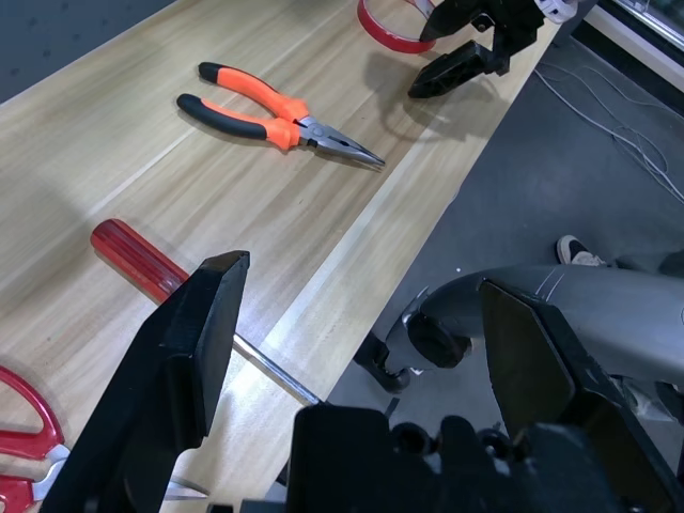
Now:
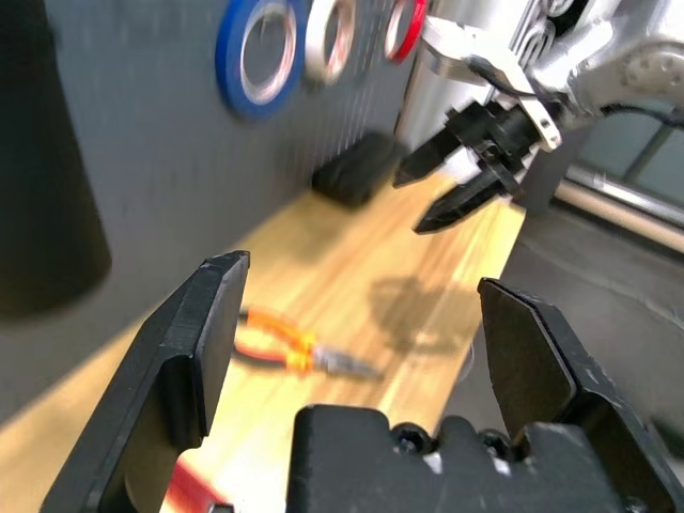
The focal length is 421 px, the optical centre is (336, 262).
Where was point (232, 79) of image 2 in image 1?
out of view
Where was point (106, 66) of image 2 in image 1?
out of view
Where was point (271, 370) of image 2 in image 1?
[249, 137]
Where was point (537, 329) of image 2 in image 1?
on the gripper
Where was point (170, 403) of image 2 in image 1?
on the gripper
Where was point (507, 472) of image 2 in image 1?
on the gripper
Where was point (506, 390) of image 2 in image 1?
on the gripper
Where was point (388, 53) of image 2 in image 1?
out of view
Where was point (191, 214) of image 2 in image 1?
out of view
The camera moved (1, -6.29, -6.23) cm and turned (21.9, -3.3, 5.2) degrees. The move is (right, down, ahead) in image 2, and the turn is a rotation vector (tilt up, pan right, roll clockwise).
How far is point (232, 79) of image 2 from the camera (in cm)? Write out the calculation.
In image 1: out of view, so can't triangulate
Depth ≈ 34.2 cm
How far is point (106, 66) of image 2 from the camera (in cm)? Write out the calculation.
In image 1: out of view, so can't triangulate
Depth ≈ 25.5 cm
